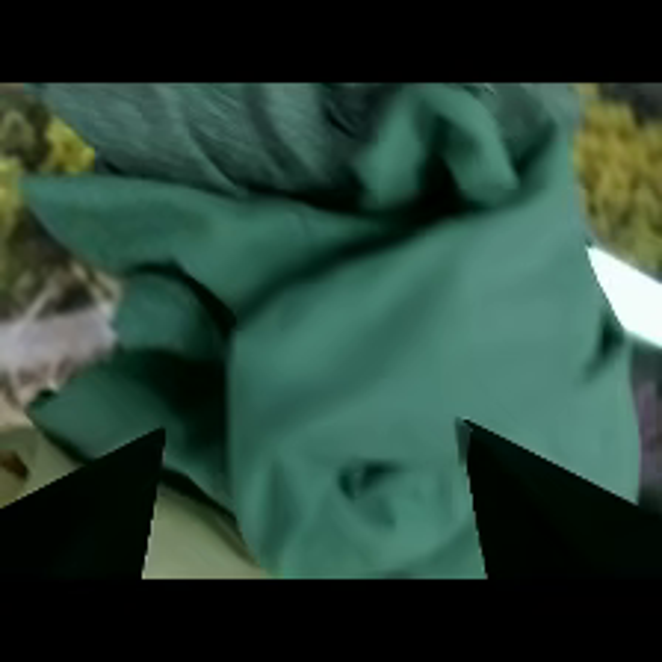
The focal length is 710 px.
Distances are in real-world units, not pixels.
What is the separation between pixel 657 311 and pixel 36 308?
28.2 centimetres

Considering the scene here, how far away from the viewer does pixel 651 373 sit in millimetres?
339

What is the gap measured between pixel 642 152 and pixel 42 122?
0.262 metres

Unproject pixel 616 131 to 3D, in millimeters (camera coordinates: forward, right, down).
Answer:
(318, 138, -95)

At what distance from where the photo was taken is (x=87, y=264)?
299 millimetres

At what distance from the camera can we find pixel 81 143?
0.291 meters

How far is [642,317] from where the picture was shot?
33.4cm

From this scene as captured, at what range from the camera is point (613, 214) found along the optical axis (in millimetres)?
324

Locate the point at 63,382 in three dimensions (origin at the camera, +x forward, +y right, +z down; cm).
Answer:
(30.5, -10.5, 1.7)

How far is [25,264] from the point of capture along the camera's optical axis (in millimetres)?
298

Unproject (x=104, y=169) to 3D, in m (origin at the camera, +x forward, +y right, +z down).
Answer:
(0.292, -0.084, -0.071)

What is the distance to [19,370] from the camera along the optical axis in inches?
11.96

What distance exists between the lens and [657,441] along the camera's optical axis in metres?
0.344

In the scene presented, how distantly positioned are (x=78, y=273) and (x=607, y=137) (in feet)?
0.789

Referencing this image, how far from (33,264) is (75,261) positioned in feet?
0.056

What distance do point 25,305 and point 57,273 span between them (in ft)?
0.064

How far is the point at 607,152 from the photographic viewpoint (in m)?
0.319

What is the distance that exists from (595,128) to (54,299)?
0.816 ft
